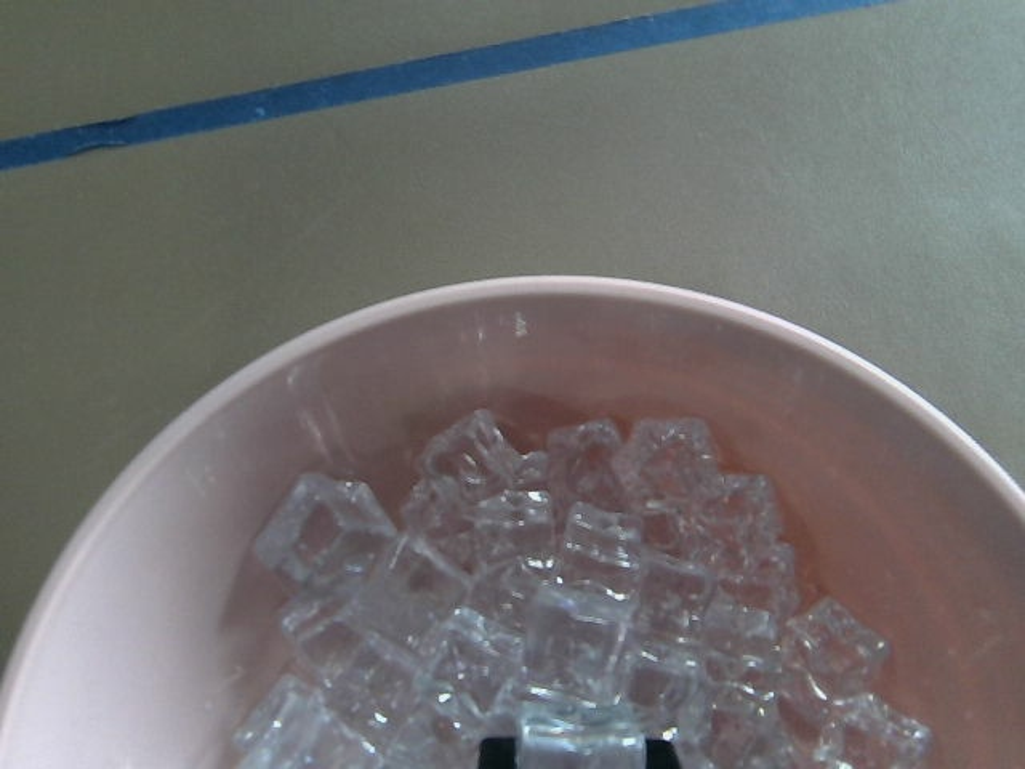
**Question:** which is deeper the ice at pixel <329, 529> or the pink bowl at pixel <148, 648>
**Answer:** The ice

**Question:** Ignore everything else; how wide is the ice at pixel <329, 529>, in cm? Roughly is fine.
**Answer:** Around 3 cm

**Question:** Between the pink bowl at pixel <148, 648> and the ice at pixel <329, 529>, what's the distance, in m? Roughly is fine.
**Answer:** Around 0.05 m

